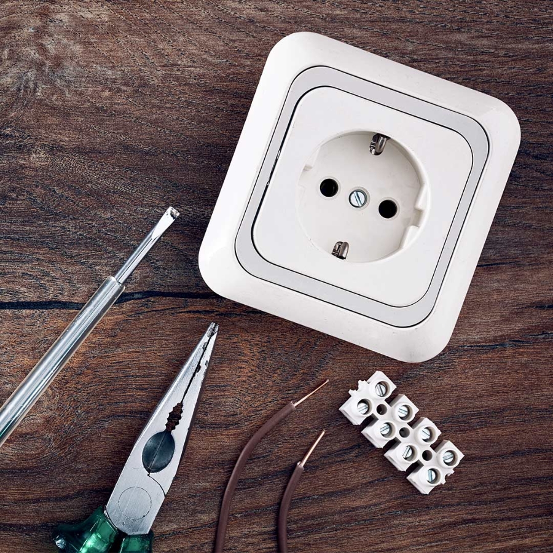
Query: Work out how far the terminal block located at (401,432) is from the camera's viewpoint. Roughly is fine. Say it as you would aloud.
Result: thirty-one centimetres
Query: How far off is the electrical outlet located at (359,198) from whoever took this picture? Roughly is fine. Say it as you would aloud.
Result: thirty centimetres
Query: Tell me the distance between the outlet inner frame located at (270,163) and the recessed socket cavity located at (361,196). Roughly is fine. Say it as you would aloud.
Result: three centimetres
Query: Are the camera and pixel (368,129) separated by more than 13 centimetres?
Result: yes
